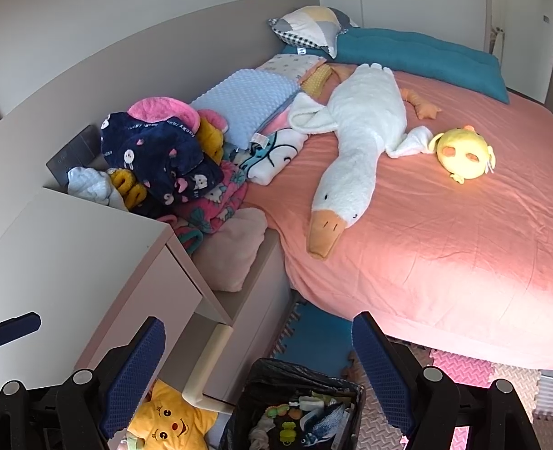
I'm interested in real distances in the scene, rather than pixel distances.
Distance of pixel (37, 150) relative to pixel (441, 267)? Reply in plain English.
About 1.035 m apart.
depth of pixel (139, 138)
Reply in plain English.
Estimated at 0.558 m.
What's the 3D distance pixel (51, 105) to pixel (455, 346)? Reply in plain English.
Straight line: 1.385 m.
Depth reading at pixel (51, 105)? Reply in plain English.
About 0.485 m.
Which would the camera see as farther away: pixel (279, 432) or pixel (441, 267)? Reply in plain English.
I'd go with pixel (279, 432).
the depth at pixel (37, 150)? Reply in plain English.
It's 0.482 m away.
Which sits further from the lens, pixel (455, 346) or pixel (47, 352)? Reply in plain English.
pixel (455, 346)
